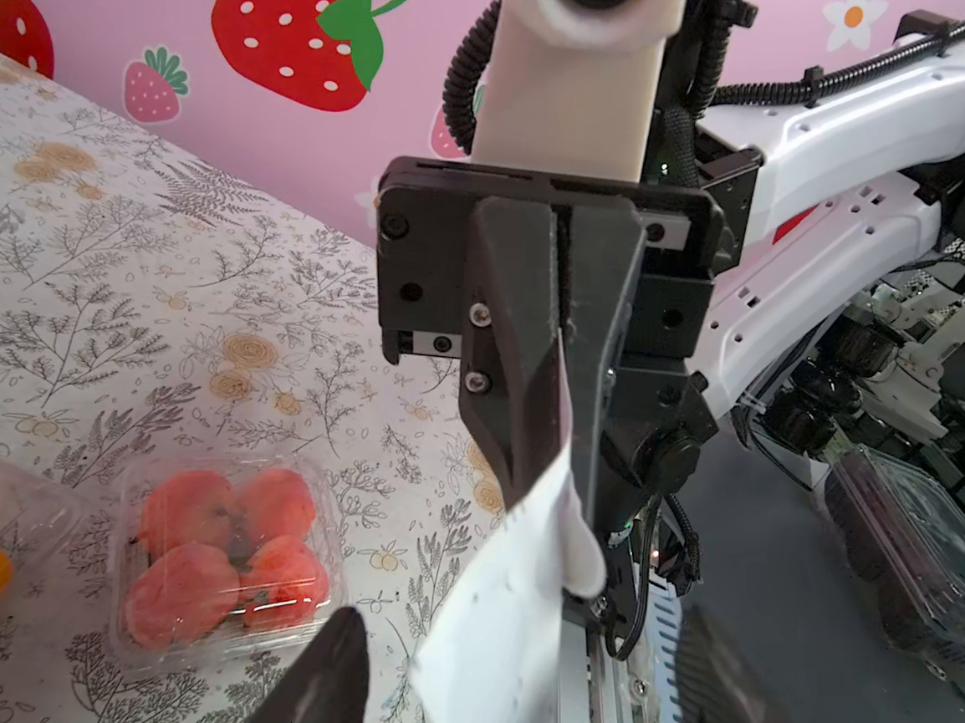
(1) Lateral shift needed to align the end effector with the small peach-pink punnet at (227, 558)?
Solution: 0.141 metres left
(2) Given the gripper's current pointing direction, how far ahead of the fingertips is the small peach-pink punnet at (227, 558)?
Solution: Around 0.122 metres
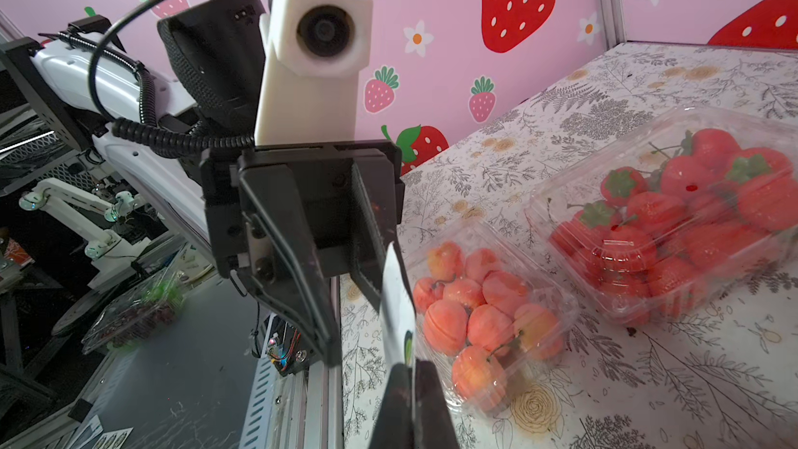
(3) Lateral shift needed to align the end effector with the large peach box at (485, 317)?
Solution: 0.068 metres right
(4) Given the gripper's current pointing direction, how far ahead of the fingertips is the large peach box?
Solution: Around 0.165 metres
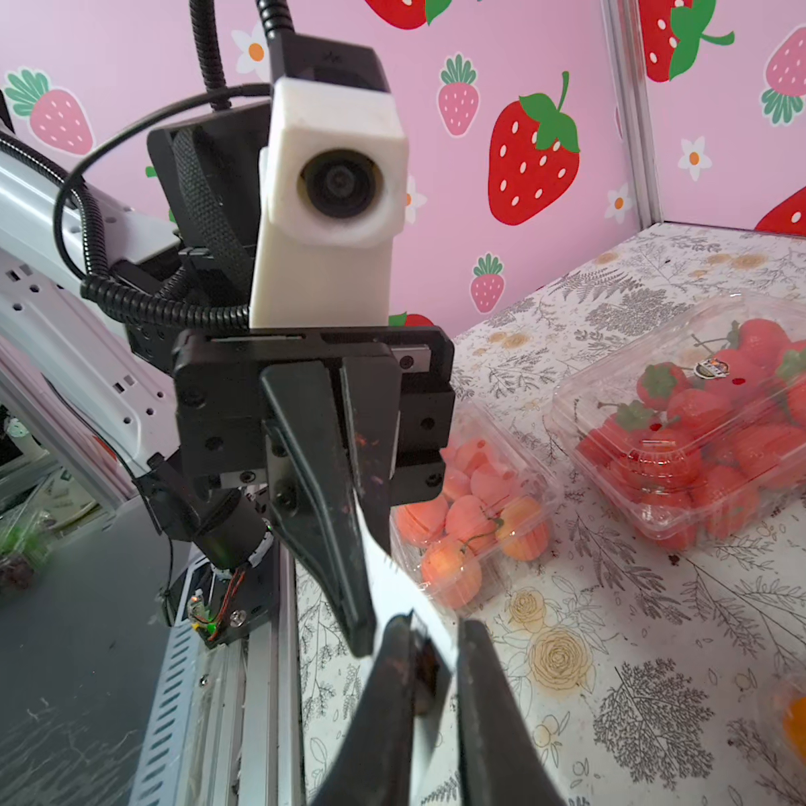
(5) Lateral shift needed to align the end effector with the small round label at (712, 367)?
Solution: 0.201 metres right
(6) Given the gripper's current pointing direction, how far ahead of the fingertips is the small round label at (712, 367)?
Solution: Around 0.240 metres
